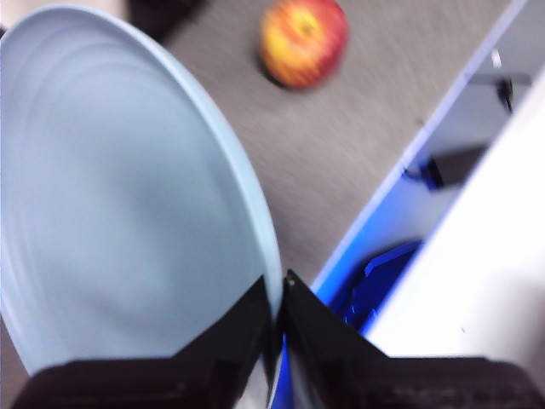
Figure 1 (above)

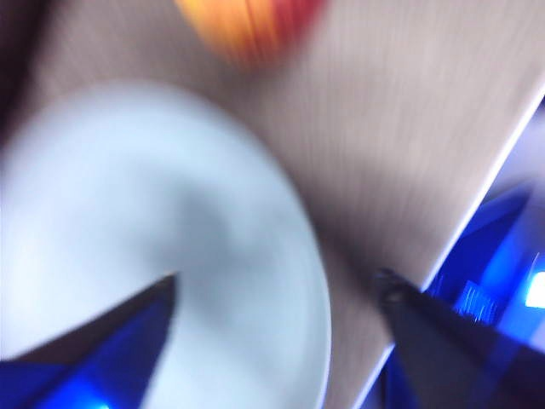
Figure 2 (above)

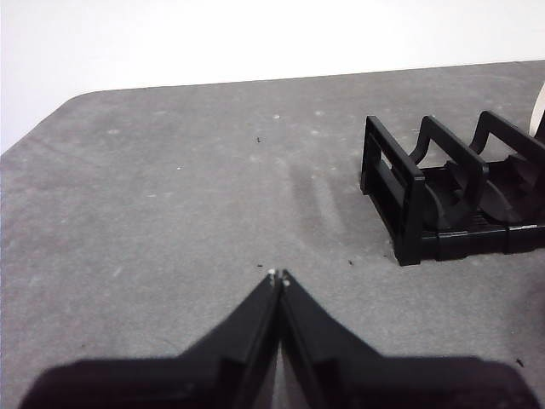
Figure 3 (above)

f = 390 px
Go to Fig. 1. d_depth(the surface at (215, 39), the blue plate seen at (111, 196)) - 21.4 centimetres
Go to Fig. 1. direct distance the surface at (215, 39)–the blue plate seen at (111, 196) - 27.0 centimetres
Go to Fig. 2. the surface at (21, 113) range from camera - 24.4 centimetres
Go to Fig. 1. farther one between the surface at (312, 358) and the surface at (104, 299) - the surface at (104, 299)
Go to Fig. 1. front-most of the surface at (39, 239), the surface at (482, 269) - the surface at (39, 239)
